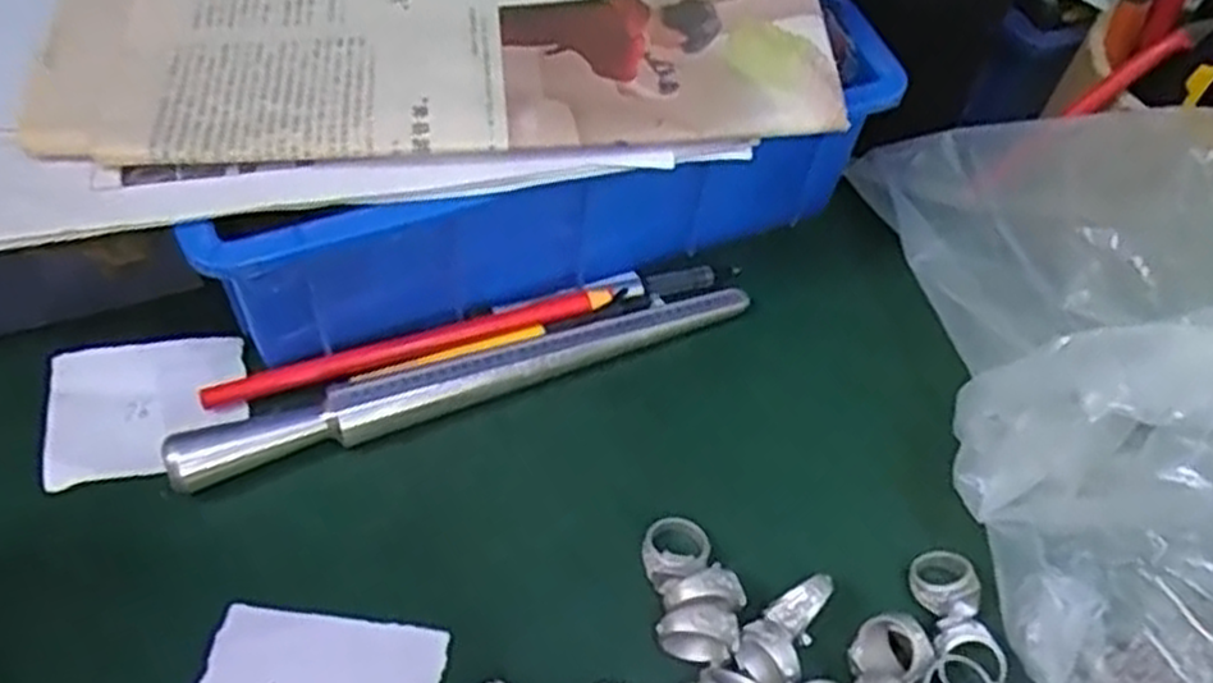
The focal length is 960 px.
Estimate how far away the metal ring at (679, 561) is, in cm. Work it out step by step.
Edge pixels: (644, 572), (707, 534)
Physical size parallel to the image plane ≈ 2.6 cm
Size in pixels = √((707 - 644)² + (572 - 534)²) = 74 px
Distance = focal length × physical size / size in pixels = 960 × 2.6 / 74 = 33.7 cm
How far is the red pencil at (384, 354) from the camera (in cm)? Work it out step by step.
Edge pixels: (201, 402), (619, 292)
Physical size parallel to the image plane ≈ 17.5 cm
Size in pixels = √((619 - 201)² + (402 - 292)²) = 432 px
Distance = focal length × physical size / size in pixels = 960 × 17.5 / 432 = 38.9 cm
